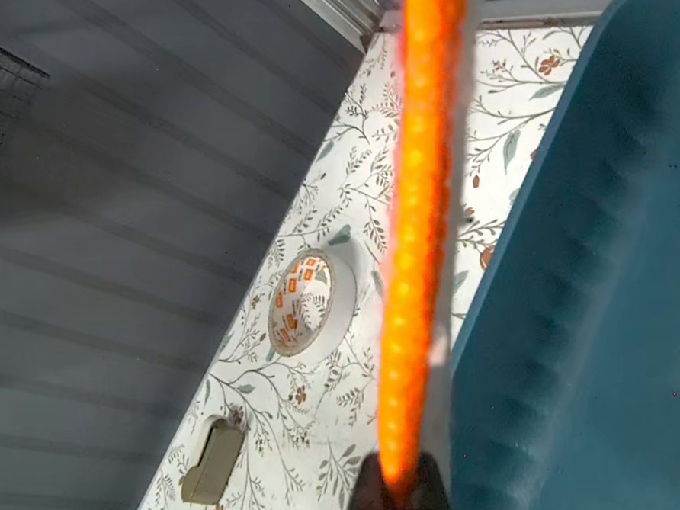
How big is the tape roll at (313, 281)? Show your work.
True size ~ 8.8 cm
Opposite edges: (312, 249), (312, 351)
Size in pixels = 351 - 249 = 102 px
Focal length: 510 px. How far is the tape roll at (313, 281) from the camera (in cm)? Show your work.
Distance from the camera = focal length * true size / size in pixels = 510 * 8.8 / 102 = 44.0 cm
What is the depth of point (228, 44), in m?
0.575
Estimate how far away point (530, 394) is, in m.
0.272
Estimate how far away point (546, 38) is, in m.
0.401
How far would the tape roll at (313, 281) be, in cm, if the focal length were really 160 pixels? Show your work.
Distance from the camera = focal length * true size / size in pixels = 160 * 8.8 / 102 = 13.8 cm
